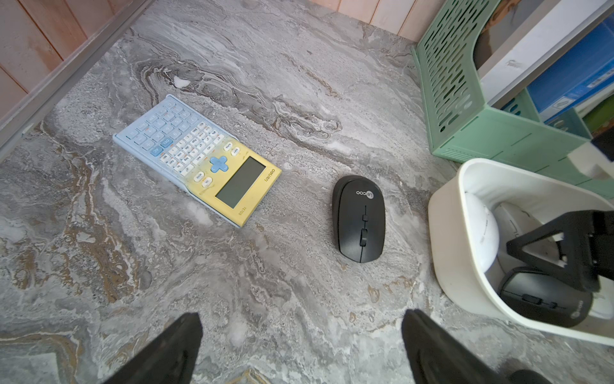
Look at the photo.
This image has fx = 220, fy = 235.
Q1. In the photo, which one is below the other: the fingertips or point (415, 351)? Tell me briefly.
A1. In the photo, point (415, 351) is below the fingertips.

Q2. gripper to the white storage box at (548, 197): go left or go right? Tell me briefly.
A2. It's right for the white storage box.

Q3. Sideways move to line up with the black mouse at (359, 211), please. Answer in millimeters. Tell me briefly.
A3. 62mm to the right, approximately.

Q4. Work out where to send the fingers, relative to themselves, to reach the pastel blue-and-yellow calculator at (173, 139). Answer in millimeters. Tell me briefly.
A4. You'd move 138mm to the left, 34mm up and 172mm forward.

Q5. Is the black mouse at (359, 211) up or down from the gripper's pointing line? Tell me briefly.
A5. It's down in the gripper's frame.

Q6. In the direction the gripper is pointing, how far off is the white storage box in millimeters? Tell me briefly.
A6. 173mm in the pointing direction.

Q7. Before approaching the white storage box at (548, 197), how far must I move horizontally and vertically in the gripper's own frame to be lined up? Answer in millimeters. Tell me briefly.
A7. Go 305mm to the right and 33mm down.

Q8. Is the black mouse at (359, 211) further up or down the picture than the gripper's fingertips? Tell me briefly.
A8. The black mouse at (359, 211) is further up in the picture.

